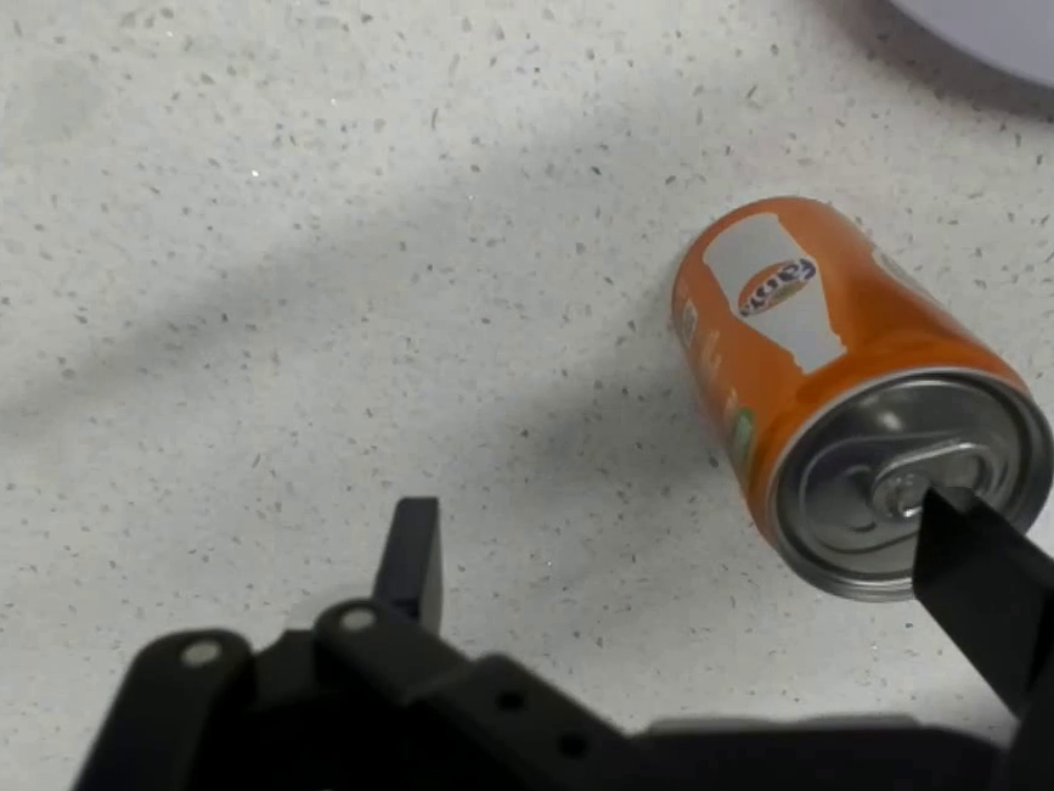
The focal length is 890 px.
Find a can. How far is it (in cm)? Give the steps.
Location: (869, 409)
Opposite edges: (729, 455), (960, 324)
Apparent size = √((960 − 729)² + (455 − 324)²) = 266 px
Physical size ≈ 5.0 cm
Distance from the camera = focal length × physical size / apparent size = 890 × 5.0 / 266 = 16.7 cm
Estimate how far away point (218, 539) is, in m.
0.30
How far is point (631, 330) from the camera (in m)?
0.27
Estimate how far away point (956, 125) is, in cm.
23.6
